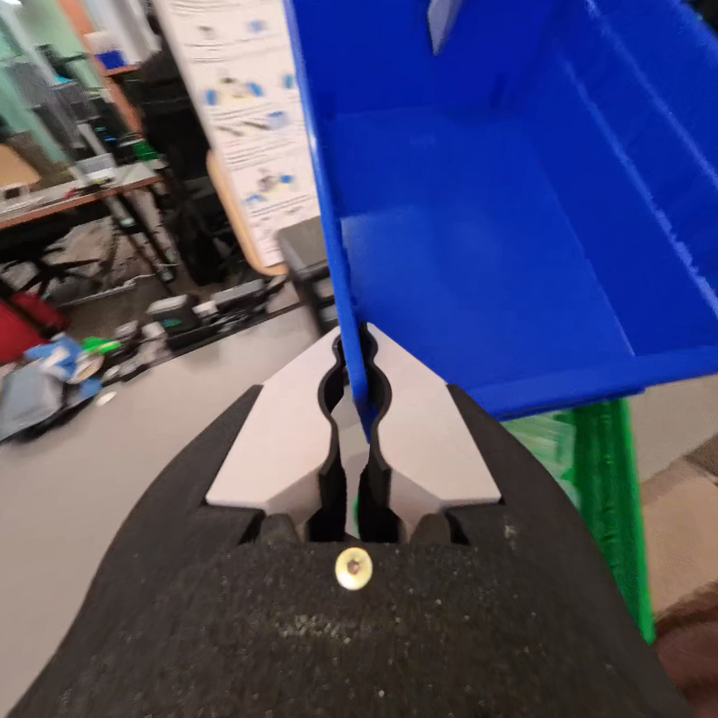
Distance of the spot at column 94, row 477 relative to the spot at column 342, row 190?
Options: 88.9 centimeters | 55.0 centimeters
55.0 centimeters

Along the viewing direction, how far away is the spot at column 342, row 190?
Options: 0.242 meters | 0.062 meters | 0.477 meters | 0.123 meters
0.242 meters

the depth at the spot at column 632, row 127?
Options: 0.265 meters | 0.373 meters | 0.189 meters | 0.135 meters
0.189 meters

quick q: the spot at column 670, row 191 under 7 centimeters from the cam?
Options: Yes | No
No

